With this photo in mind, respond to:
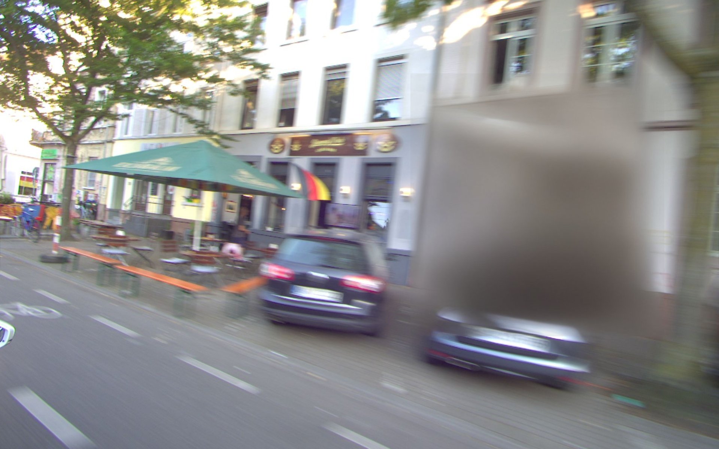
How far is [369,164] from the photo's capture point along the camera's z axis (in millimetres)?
11918

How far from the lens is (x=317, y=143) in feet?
42.1

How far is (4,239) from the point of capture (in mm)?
10576

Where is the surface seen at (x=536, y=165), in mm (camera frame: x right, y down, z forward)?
(4402, -1664, 9250)

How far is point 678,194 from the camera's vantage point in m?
7.81

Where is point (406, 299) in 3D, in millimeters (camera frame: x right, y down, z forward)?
(1059, 1453, 8565)

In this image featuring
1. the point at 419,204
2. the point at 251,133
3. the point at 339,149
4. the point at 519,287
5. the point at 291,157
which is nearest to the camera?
the point at 519,287

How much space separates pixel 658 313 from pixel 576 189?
3214 mm

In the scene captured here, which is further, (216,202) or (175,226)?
(175,226)

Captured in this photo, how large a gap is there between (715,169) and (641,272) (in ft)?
15.7

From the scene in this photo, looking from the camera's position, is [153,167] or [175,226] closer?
[153,167]

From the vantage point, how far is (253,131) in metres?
14.6

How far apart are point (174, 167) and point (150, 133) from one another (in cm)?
1367

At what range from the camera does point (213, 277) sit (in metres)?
8.43

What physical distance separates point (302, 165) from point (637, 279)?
8.85 metres

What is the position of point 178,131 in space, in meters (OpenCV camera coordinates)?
(-8.68, -4.73, 17.55)

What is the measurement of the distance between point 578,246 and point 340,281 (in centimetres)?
674

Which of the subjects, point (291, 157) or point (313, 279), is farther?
point (291, 157)

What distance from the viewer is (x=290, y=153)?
44.4 feet

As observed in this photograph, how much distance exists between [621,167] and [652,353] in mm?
4501

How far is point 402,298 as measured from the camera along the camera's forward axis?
8.68 meters

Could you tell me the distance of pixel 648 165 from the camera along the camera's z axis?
8.11 m

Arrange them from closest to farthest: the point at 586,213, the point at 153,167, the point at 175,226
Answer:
1. the point at 153,167
2. the point at 586,213
3. the point at 175,226
